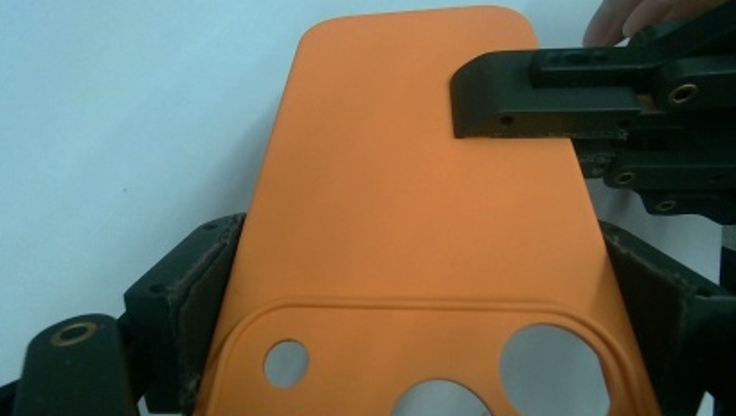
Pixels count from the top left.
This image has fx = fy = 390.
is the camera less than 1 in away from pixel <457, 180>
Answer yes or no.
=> no
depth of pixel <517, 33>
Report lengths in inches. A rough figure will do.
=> About 5 in.
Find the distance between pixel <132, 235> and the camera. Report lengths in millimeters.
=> Roughly 158 mm.
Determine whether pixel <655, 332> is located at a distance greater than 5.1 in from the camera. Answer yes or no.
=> no
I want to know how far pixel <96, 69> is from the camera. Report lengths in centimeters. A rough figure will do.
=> That's 19 cm.
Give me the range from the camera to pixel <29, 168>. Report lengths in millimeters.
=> About 165 mm.
